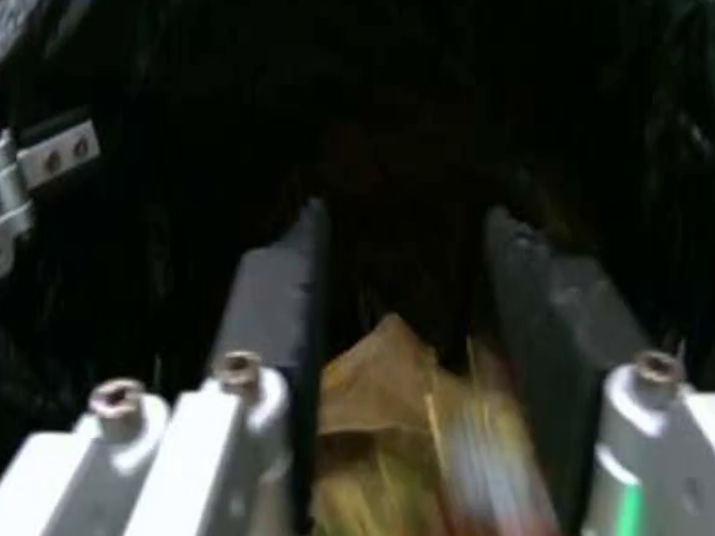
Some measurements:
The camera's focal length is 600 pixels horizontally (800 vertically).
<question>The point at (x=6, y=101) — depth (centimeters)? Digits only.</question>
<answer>21.4</answer>
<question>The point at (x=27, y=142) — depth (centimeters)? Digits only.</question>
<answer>21.7</answer>
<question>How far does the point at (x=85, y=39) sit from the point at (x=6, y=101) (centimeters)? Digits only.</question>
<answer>3.2</answer>
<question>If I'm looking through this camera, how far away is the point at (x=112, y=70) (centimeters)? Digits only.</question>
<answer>23.6</answer>
